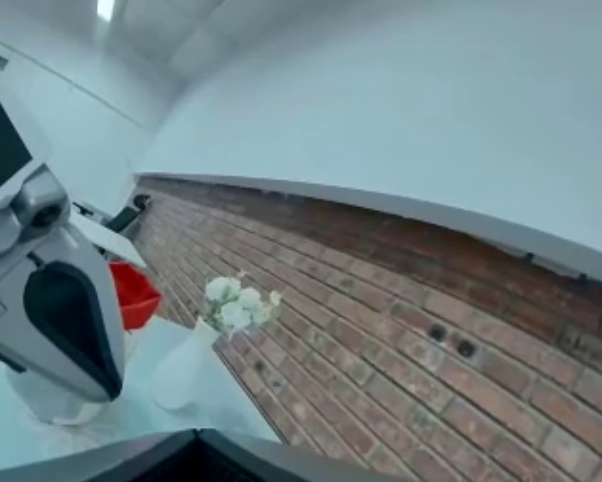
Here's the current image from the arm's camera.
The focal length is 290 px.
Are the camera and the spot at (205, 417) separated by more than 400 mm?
Yes.
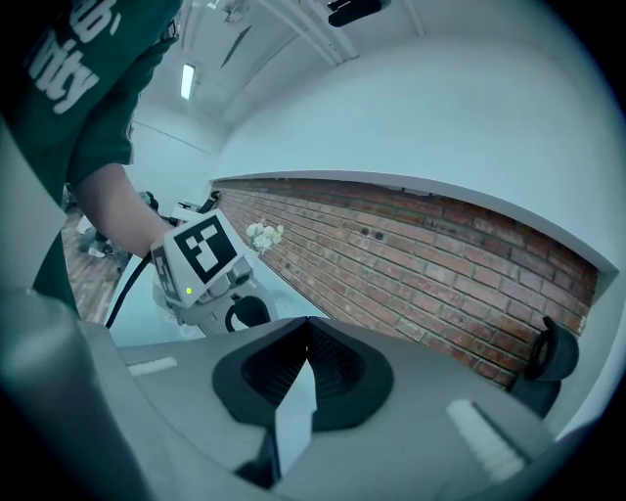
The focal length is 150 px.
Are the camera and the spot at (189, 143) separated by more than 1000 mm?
Yes.
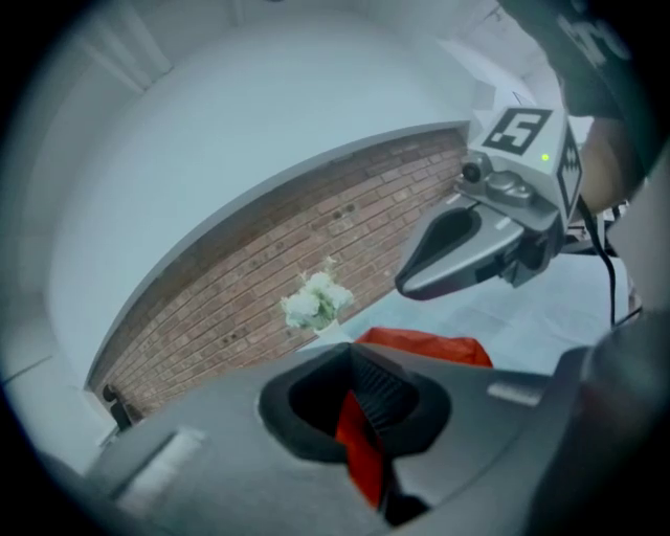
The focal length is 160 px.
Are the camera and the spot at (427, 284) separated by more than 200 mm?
No.
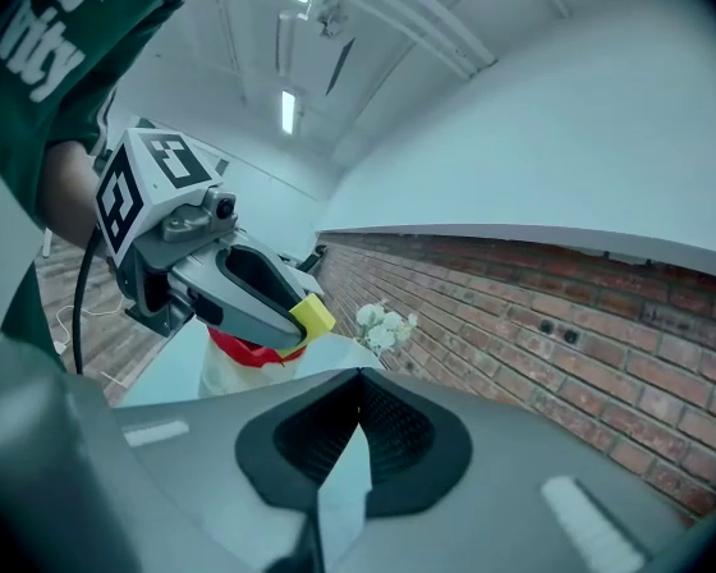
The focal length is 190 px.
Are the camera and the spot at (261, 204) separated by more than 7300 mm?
No.
